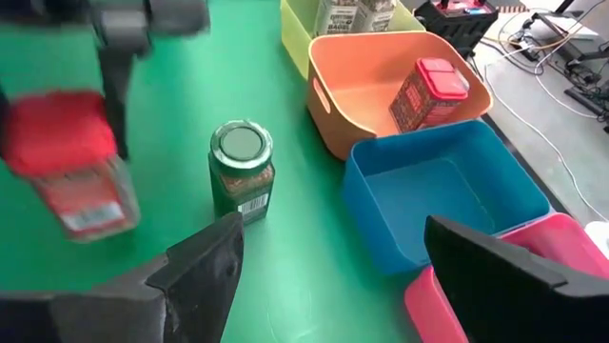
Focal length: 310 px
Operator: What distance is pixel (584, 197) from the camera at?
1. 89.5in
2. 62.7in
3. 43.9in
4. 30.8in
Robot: 2. 62.7in
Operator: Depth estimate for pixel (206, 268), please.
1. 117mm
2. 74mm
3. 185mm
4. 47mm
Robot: 2. 74mm
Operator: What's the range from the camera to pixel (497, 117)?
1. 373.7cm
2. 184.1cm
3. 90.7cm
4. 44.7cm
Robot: 2. 184.1cm
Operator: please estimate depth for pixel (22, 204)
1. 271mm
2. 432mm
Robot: 1. 271mm
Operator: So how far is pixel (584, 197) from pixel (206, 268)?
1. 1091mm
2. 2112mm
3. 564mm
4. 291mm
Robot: 2. 2112mm
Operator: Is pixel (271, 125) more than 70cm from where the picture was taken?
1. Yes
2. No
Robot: 2. No
